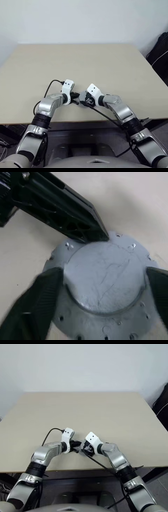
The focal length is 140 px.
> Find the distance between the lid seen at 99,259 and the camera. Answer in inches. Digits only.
4.0
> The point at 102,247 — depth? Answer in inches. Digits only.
4.2
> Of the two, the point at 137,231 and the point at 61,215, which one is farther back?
point at 137,231
